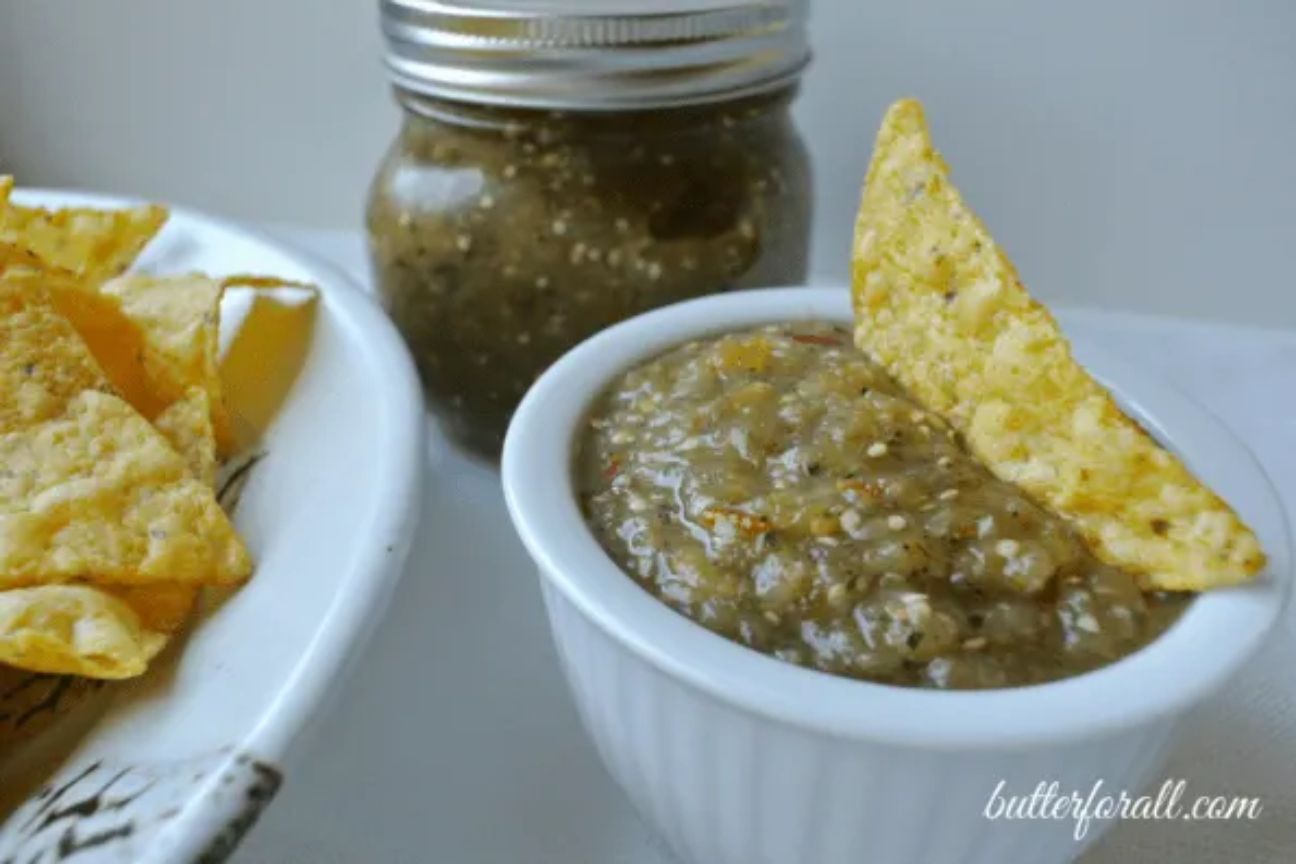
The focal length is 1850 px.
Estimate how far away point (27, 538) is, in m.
0.20
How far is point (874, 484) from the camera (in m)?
0.19
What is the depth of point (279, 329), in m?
0.25
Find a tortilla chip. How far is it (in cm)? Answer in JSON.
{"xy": [1022, 375], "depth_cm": 19.3}
